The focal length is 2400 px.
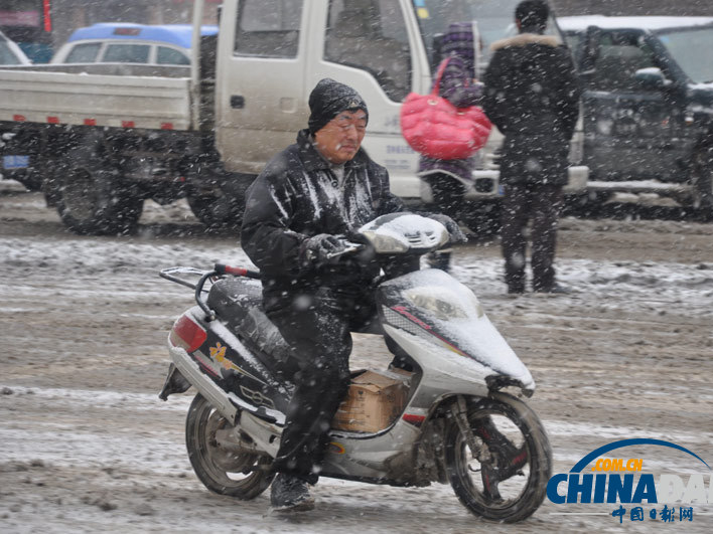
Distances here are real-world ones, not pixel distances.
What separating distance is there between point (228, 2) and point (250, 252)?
15952mm

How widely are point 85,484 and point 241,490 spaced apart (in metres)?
0.69

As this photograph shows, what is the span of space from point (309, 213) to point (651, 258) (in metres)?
13.6

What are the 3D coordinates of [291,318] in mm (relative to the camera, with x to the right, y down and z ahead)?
(-245, 193, 9025)

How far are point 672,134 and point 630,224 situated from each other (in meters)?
1.28

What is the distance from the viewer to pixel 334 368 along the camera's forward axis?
8883 mm

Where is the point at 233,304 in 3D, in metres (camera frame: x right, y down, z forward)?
(-0.49, 0.15, 9.60)

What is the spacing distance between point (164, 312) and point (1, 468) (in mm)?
7418

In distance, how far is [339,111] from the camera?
898 cm

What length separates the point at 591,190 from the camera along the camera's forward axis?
2708cm

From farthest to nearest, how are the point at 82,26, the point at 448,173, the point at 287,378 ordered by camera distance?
1. the point at 82,26
2. the point at 448,173
3. the point at 287,378

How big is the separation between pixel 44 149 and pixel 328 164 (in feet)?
59.5

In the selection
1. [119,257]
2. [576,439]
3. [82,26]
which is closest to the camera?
[576,439]

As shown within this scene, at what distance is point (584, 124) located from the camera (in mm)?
26985

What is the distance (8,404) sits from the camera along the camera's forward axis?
12.7 metres

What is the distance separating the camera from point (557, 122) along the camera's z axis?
18085mm

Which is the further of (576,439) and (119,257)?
(119,257)

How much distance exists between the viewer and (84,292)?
19.5 meters

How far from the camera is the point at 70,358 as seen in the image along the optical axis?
15.0 m

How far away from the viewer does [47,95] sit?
26505 millimetres

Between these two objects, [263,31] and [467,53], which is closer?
[467,53]

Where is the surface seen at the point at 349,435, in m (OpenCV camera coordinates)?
(-0.02, 0.64, 9.05)

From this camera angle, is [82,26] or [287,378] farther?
[82,26]
